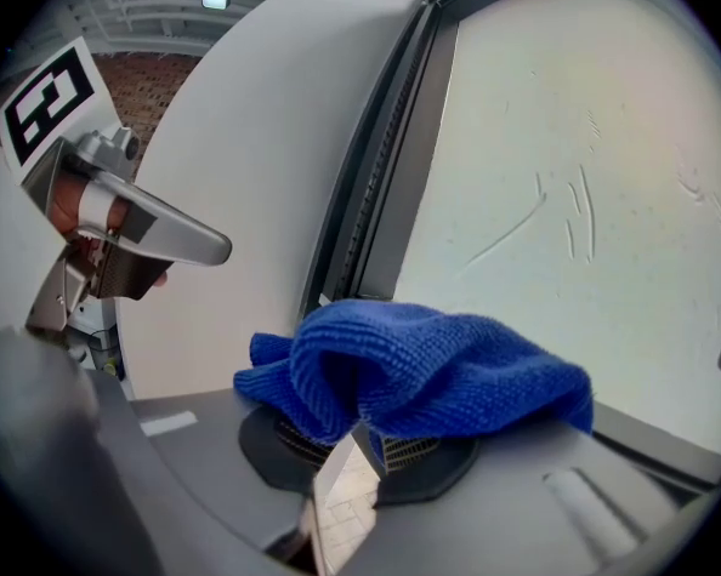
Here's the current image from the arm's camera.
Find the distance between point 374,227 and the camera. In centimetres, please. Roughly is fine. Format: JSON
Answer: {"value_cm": 20}
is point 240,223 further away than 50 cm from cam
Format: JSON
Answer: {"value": false}
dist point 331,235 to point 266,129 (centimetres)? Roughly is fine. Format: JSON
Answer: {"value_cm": 18}
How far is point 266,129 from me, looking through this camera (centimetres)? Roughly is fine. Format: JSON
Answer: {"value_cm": 19}
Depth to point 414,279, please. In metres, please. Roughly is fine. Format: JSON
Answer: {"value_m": 0.22}
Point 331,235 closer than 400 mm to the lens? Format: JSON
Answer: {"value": true}
